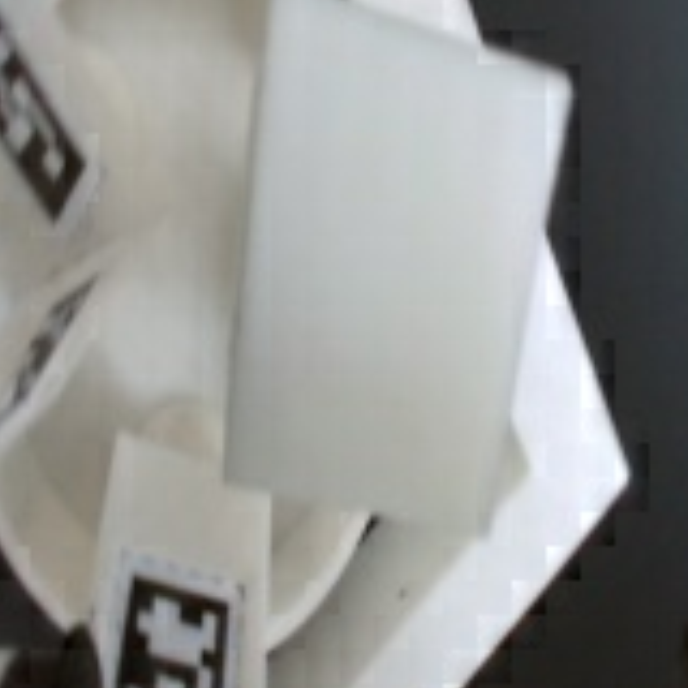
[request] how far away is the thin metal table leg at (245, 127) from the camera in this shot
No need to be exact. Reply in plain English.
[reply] I can't spot any thin metal table leg.
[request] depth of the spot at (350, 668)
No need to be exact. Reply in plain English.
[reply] Roughly 18 cm from the viewpoint.
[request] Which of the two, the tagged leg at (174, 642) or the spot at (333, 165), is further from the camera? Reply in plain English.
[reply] The tagged leg at (174, 642) is more distant.
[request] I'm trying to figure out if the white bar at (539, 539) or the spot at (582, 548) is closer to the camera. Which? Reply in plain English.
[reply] Pretty sure it's the white bar at (539, 539).
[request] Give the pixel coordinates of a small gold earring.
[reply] There isn't a small gold earring in this view.
